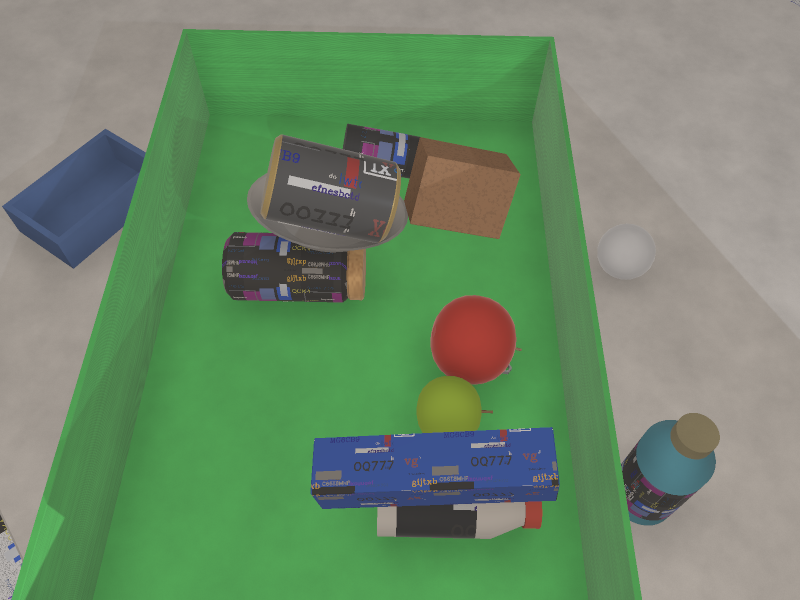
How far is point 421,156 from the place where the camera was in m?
0.65

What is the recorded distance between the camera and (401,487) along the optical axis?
51.8 cm

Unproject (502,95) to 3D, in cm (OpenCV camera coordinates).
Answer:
(11.9, -23.8, 82.5)

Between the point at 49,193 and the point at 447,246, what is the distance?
43.2 cm

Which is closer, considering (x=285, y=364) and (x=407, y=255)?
(x=285, y=364)

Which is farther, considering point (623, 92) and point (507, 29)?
point (507, 29)

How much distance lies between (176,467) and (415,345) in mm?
243

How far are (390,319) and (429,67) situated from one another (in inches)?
11.73

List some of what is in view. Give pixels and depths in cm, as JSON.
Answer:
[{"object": "can", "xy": [330, 189], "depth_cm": 58.7}, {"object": "jar", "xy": [289, 271], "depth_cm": 66.2}]

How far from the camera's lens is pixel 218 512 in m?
0.59

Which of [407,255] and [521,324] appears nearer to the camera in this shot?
[521,324]

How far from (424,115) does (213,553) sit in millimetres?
541

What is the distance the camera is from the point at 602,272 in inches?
29.11

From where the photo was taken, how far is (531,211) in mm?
780

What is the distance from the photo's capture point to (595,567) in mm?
542

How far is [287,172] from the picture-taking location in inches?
22.73

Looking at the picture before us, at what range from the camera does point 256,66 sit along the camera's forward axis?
79.7cm

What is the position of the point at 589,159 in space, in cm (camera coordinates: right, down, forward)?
(22.2, -16.4, 82.9)
